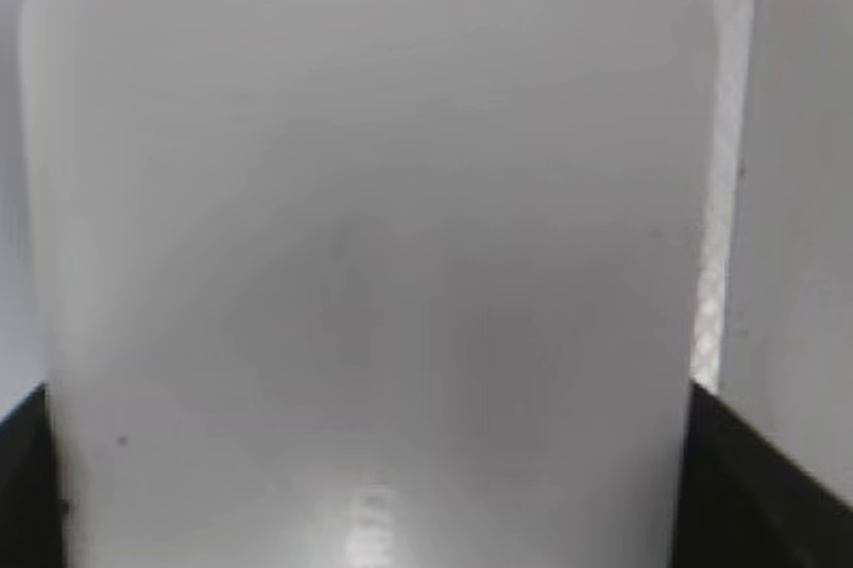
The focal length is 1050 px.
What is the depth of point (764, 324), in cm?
16.1
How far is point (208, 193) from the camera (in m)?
0.091
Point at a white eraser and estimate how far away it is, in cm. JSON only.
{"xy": [365, 217], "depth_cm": 9.2}
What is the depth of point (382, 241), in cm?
9.3
